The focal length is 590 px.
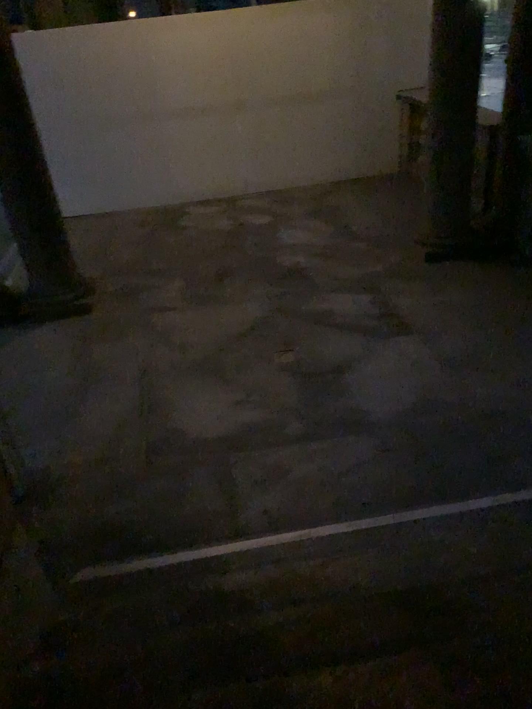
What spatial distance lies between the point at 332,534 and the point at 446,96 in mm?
3801

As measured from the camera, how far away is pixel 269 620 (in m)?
1.89

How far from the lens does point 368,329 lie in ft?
14.4

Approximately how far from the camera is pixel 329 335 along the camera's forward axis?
438 cm

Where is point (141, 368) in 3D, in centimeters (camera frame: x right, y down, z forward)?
(-89, 16, 423)

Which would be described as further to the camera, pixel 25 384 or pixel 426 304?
pixel 426 304

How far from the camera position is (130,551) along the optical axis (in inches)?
107

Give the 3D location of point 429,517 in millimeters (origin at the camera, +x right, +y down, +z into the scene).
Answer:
(714, 742, 2545)

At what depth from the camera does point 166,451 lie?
3420mm

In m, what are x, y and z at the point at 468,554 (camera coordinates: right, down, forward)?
(0.76, 0.78, 2.20)

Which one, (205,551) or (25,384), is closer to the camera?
(205,551)

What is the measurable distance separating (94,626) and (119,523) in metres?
0.92

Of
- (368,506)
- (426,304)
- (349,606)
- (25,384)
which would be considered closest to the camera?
(349,606)

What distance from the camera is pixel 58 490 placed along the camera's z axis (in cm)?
318

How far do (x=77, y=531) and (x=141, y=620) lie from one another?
0.97m

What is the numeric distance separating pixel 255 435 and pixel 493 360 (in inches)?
66.6

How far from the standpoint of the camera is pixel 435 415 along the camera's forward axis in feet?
11.3

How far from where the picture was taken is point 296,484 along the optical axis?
10.1ft

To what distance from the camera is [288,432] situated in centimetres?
346

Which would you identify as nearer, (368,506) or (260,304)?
(368,506)

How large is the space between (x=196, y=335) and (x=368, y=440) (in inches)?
70.4

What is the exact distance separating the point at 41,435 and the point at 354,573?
225 cm

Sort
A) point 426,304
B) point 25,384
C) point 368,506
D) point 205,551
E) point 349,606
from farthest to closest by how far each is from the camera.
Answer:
point 426,304 → point 25,384 → point 368,506 → point 205,551 → point 349,606
